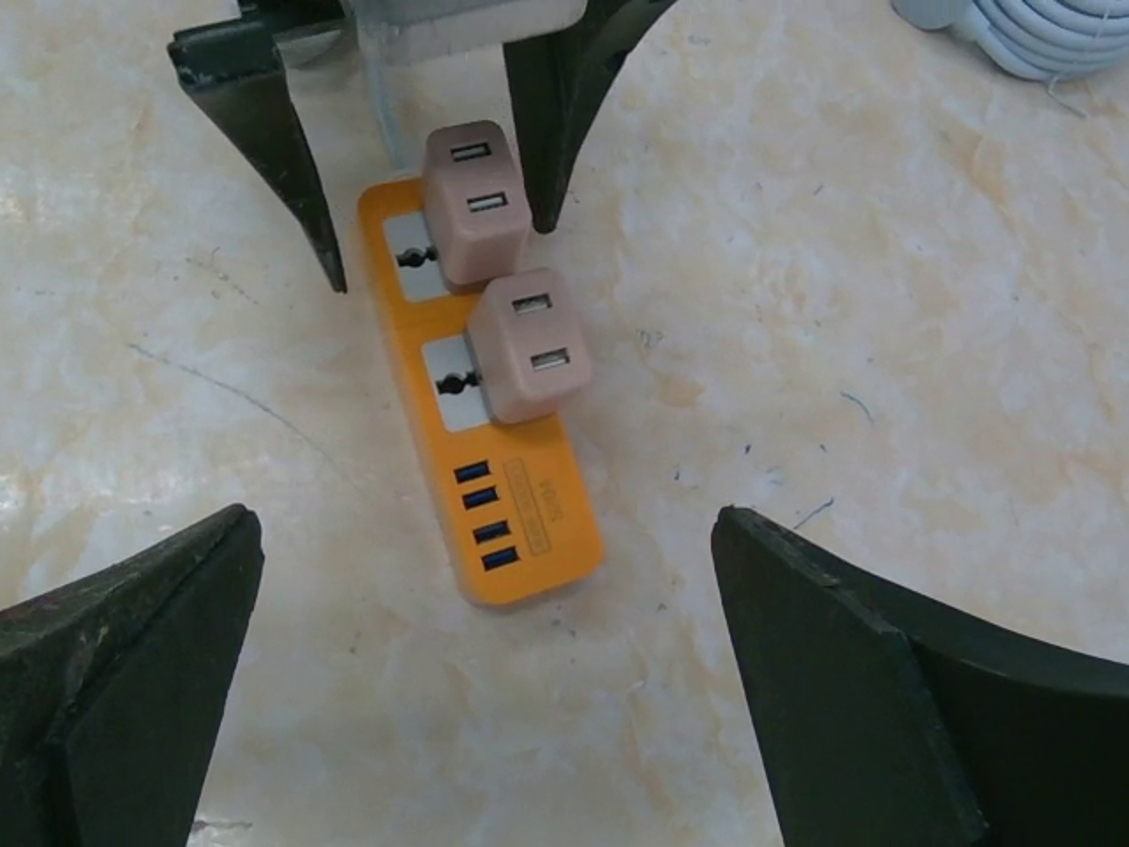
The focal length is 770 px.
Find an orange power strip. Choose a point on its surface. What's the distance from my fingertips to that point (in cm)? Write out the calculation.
Where the fingertips would meet: at (489, 534), depth ≈ 14.9 cm
Orange power strip: at (501, 468), depth ≈ 26.7 cm
Forward = object depth − fingertip depth = 26.7 − 14.9 = 11.8 cm
Right of the fingertips ≈ 0.1 cm
Down from the fingertips ≈ -0.7 cm
Total distance = √(forward² + right² + down²) = √(11.8² + 0.1² + (-0.7)²) = 11.8 cm
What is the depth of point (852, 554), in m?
0.319
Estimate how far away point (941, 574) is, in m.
0.325
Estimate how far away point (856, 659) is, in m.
0.092
